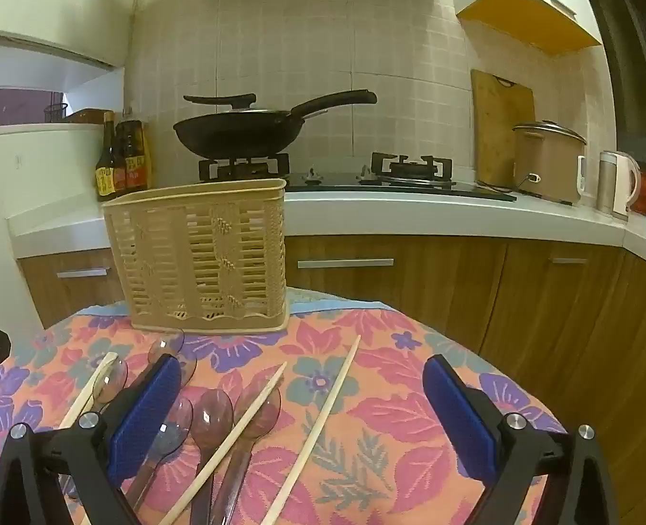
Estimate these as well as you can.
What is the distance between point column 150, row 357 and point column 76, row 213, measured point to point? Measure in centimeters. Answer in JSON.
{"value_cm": 53.3}
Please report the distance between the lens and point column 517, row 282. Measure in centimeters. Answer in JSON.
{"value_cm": 48.7}
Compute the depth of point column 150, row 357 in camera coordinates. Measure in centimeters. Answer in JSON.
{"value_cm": 24.3}
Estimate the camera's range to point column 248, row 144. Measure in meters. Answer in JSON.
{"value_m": 0.581}
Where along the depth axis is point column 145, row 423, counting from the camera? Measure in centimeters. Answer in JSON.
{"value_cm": 6.6}
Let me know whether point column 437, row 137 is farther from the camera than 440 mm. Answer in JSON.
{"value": true}
